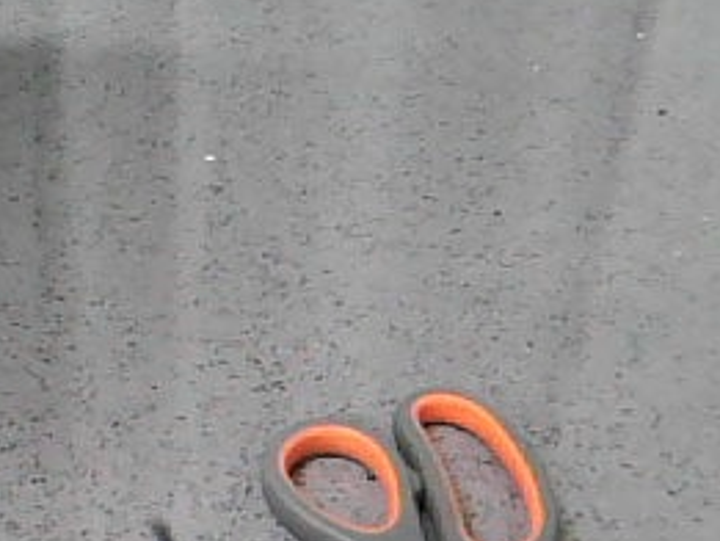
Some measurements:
In this image, the depth of the spot at column 715, row 448 is roughly 16.1 inches.
The spot at column 155, row 310 appears at a camera distance of 17.3 inches.
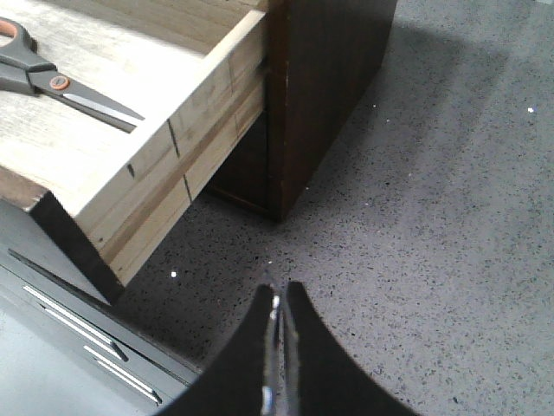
In this image, the depth of the spot at column 100, row 113 is roughly 9.6 inches.
The spot at column 351, row 341 appears at a camera distance of 11.4 inches.
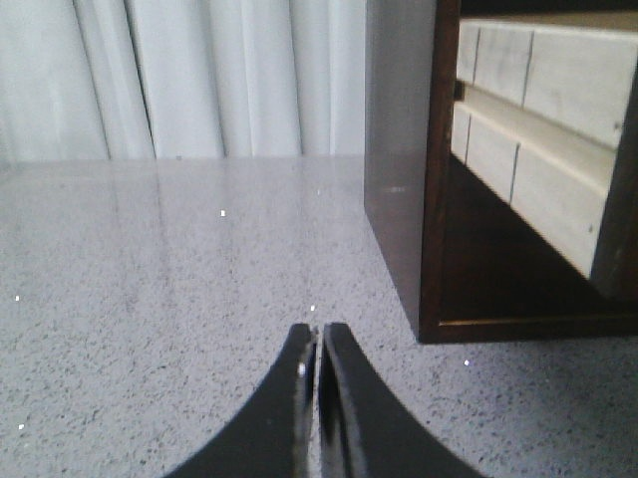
In this image, the depth of the spot at column 402, row 54 is roughly 11.9 inches.
The spot at column 367, row 235 appears at a camera distance of 17.8 inches.
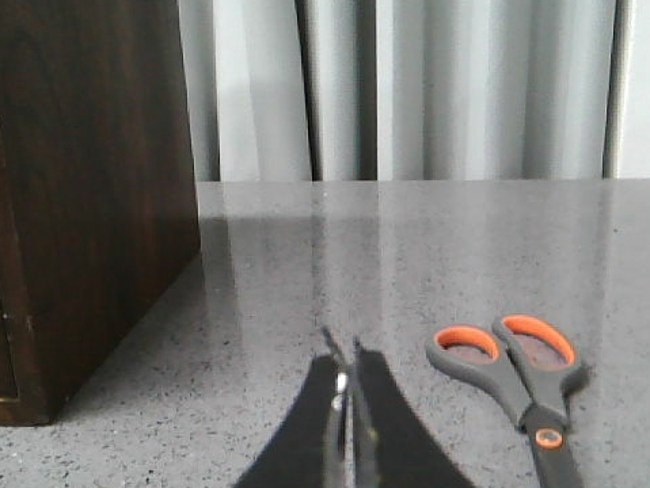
In this image, the depth of the spot at column 48, row 148 is roughly 12.2 inches.
The spot at column 270, row 361 appears at a camera distance of 14.6 inches.
